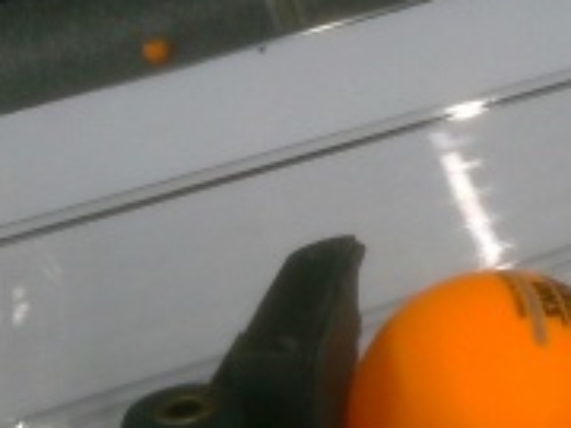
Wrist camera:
### how far away is the surface at (x=125, y=366) from the camera in this shot
A) 19.8 centimetres
B) 9.6 centimetres
A

### depth of the surface at (x=477, y=166)
A) 20.8 centimetres
B) 10.0 centimetres
A

### depth of the surface at (x=347, y=220)
A) 45.6 centimetres
B) 13.9 centimetres
C) 20.7 centimetres
D) 30.7 centimetres
C

### Farther one, the surface at (x=204, y=423) or the surface at (x=1, y=131)?
A) the surface at (x=1, y=131)
B) the surface at (x=204, y=423)
A

### Between the surface at (x=477, y=166) and the surface at (x=125, y=366), what's the distance?
A) 11.7 centimetres
B) 117.3 centimetres
C) 54.3 centimetres
D) 25.2 centimetres
A

### Tell me the distance between the camera and the surface at (x=394, y=147).
A) 21.7 centimetres
B) 97.7 centimetres
C) 46.0 centimetres
A

### How far away from the viewer does the surface at (x=198, y=293) sit?
A) 29.3 centimetres
B) 20.5 centimetres
B

